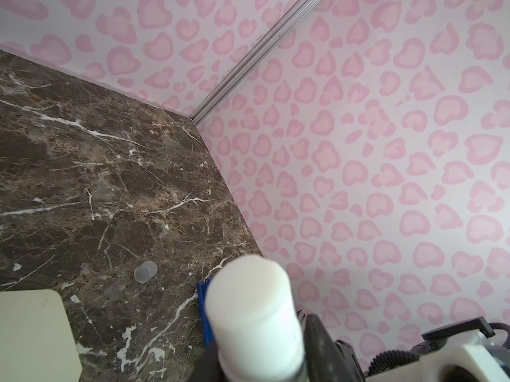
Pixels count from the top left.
1. Estimate how far from the lens the white glue stick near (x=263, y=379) is. In millimetres, please. Format: JSON
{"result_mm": 62}
2. Give the horizontal offset in the image from the fingertips to the white glue stick. In millimetres, please. Format: JSON Positive means left.
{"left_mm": 1}
